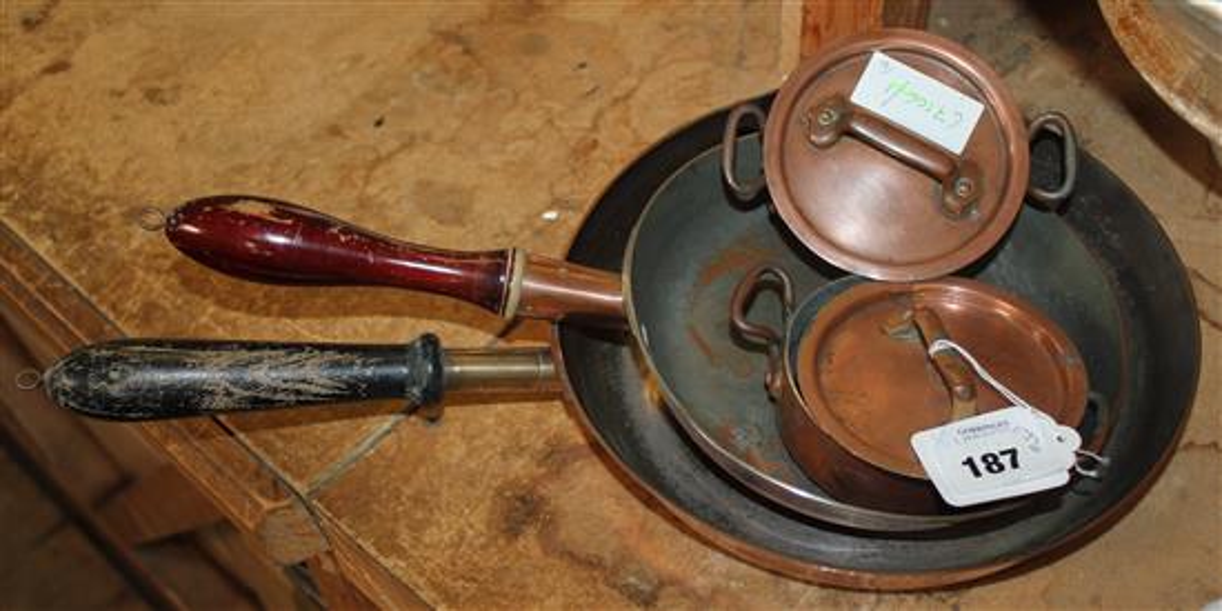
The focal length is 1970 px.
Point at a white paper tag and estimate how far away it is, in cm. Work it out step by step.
Position in the image: (996, 456)
Opposite edges: (920, 463), (1080, 443)
Size in the image = √((1080 − 920)² + (463 − 443)²) = 161 px
True size ≈ 5.1 cm
Depth = focal length × true size ÷ size in the image = 1970 × 5.1 ÷ 161 = 62.4 cm
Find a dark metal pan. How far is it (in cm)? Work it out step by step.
Position in the image: (1034, 265)
Opposite edges: (572, 398), (1198, 363)
Size in the image = √((1198 − 572)² + (398 − 363)²) = 627 px
True size ≈ 21.8 cm
Depth = focal length × true size ÷ size in the image = 1970 × 21.8 ÷ 627 = 68.5 cm
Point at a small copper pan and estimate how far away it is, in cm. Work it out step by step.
Position in the image: (896, 376)
Opposite edges: (772, 385), (1078, 358)
Size in the image = √((1078 − 772)² + (385 − 358)²) = 307 px
True size ≈ 10.3 cm
Depth = focal length × true size ÷ size in the image = 1970 × 10.3 ÷ 307 = 66.1 cm
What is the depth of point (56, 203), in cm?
79.5
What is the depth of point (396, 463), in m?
0.712
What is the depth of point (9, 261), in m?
0.777
